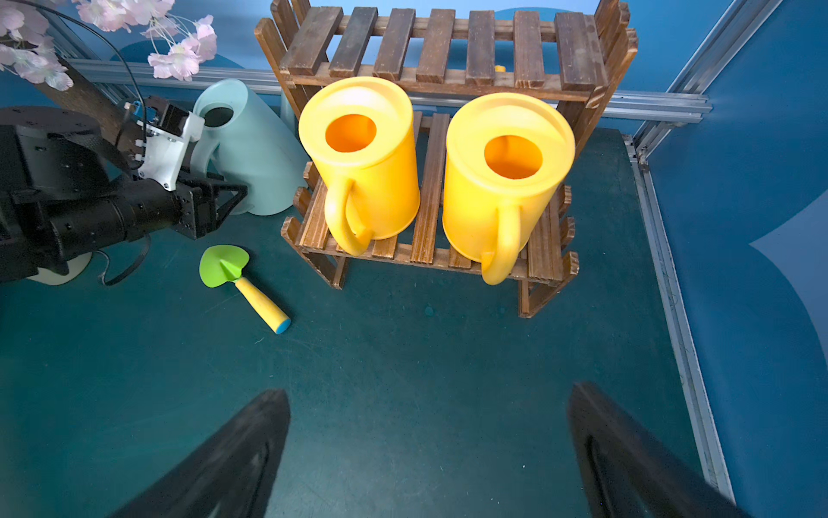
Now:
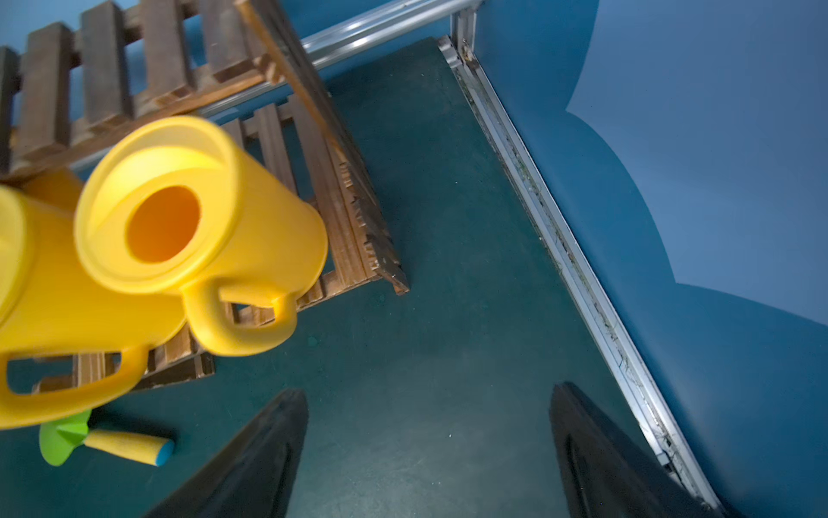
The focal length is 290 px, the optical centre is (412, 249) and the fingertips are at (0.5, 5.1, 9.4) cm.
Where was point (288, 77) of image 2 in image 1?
[600, 107]
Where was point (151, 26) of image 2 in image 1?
[521, 36]
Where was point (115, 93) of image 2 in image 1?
[491, 65]
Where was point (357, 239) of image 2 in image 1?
[552, 245]
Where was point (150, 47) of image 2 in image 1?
[519, 48]
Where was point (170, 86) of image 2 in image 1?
[533, 77]
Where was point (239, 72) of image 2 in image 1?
[580, 89]
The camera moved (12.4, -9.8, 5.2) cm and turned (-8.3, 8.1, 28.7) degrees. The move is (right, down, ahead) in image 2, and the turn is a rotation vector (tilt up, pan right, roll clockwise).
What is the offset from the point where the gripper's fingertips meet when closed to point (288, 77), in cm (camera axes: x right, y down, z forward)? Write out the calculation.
Same point in image 1: (600, 107)
Lens distortion: small
With the camera's turn undone = (600, 107) rotated by (8.3, -8.1, -28.7) degrees = (462, -6)
Parallax in x = 462 - 288 = 174 px
Pixels from centre = 462 - 412 = 50 px
Depth = (focal length * move right - pixels from centre * move ahead) / parallax = (290 * 12.4 - 50 * 5.2) / 174 = (3596 - 260) / 174 = 3336 / 174 = 19.2 cm
Right of the camera ≈ -8.3 cm
Down from the camera ≈ -10.6 cm
From the fingertips = (right, down, depth) - fingertips = (-8.3, -10.6, 19.2) - (0.5, 5.1, 9.4) = (-8.8, -15.7, 9.8) cm
Between the fingers? no
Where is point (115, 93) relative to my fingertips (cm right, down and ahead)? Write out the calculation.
Same point in image 1: (491, 65)
Lens distortion: small
With the camera's turn undone = (491, 65) rotated by (8.3, -8.1, -28.7) degrees = (338, -5)
Parallax in x = 338 - 115 = 223 px
Pixels from centre = 338 - 412 = -74 px
Depth = (focal length * move right - pixels from centre * move ahead) / parallax = (290 * 12.4 - (-74) * 5.2) / 223 = (3596 - (-384.8)) / 223 = 3980.8 / 223 = 17.9 cm
Right of the camera ≈ -18.4 cm
Down from the camera ≈ -8.9 cm
From the fingertips = (right, down, depth) - fingertips = (-18.4, -8.9, 17.9) - (0.5, 5.1, 9.4) = (-18.9, -14.0, 8.5) cm
Between the fingers? no
